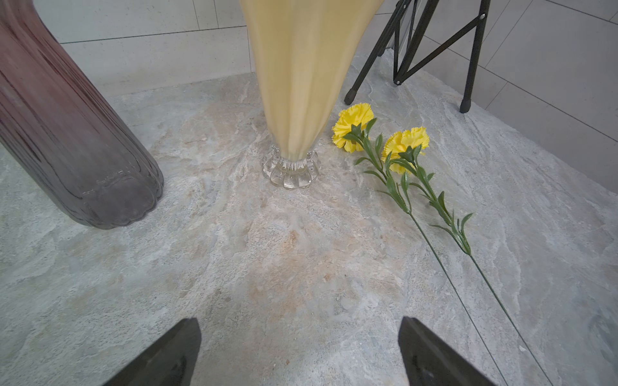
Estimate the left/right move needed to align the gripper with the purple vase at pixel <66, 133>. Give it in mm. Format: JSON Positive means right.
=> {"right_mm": -185}
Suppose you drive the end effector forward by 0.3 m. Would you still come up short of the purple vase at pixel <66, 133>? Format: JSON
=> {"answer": false}
